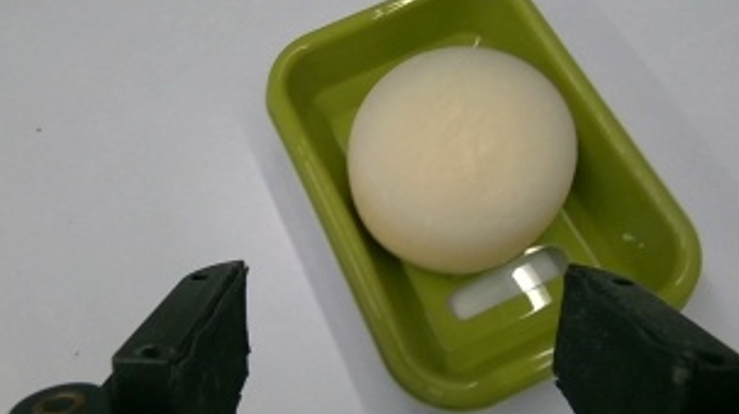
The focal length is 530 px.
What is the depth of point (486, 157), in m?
0.145
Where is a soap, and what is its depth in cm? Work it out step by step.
Pixel: (464, 154)
Opposite edges: (347, 160), (576, 160)
Size in pixels = 576 - 347 = 229 px
Physical size ≈ 6.6 cm
Depth = focal length × physical size / size in pixels = 530 × 6.6 / 229 = 15.3 cm
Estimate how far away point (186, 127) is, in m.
0.211
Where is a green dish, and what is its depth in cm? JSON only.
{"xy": [649, 215], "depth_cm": 15.8}
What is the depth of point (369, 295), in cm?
14.7
